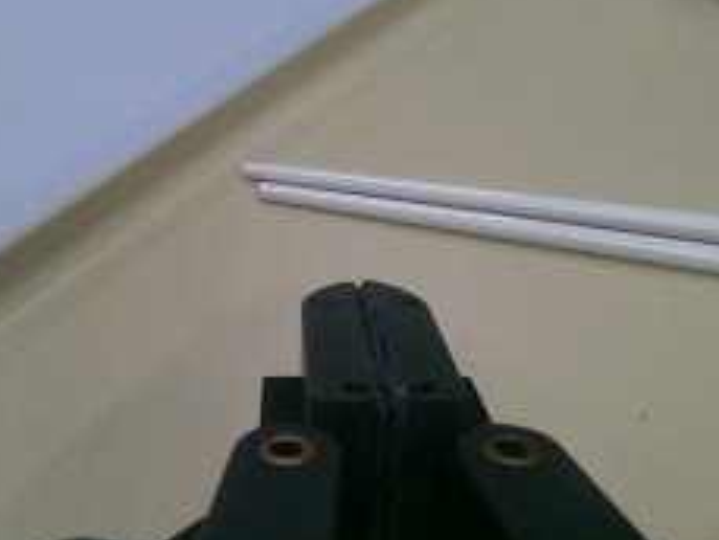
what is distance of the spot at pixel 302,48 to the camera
The spot at pixel 302,48 sits about 20 centimetres away.
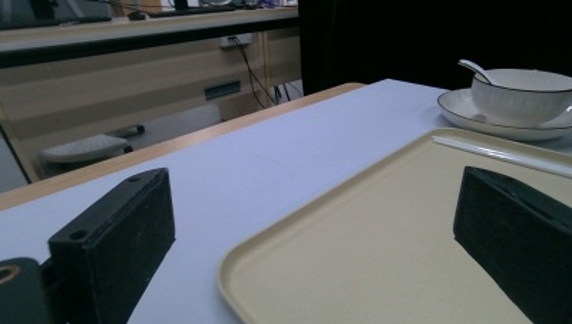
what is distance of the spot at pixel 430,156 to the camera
The spot at pixel 430,156 sits about 38 centimetres away.
